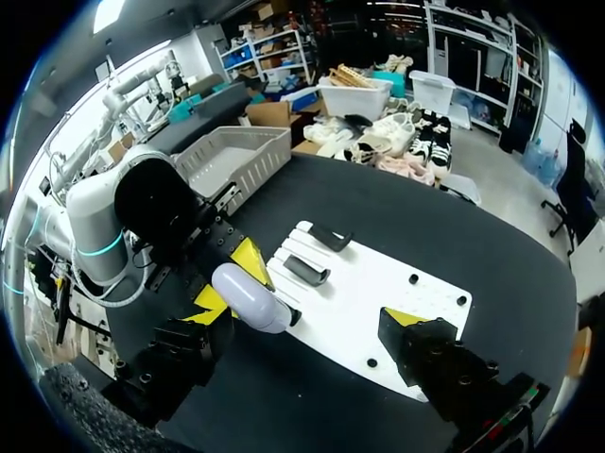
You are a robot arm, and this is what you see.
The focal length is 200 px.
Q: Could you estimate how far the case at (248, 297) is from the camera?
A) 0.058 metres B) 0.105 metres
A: B
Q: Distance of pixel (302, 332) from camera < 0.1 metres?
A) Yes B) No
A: B
